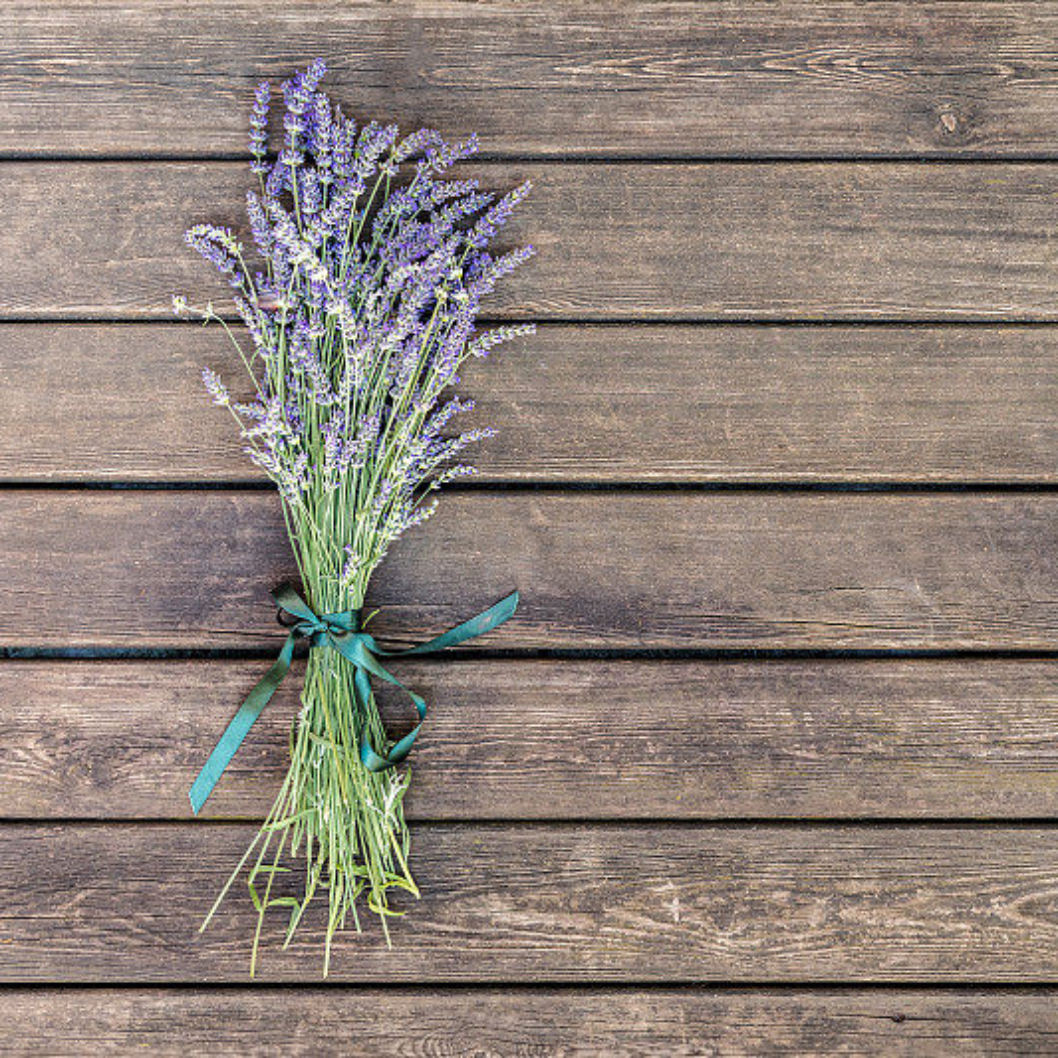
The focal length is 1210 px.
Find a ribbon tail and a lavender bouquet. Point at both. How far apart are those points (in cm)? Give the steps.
Ribbon tail: pixel (241, 725), depth ≈ 61.7 cm
Lavender bouquet: pixel (350, 457), depth ≈ 60.2 cm
Gap across the image ≈ 14.8 cm
Depth gap = 61.7 − 60.2 = 1.5 cm
Straight-line distance = √(gap across the image² + depth gap²) = √(14.8² + 1.5²) = 14.9 cm
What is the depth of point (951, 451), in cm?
64.8
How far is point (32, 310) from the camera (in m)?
0.643
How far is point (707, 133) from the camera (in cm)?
64.9
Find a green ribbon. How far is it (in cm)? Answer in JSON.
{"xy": [358, 656], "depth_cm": 60.8}
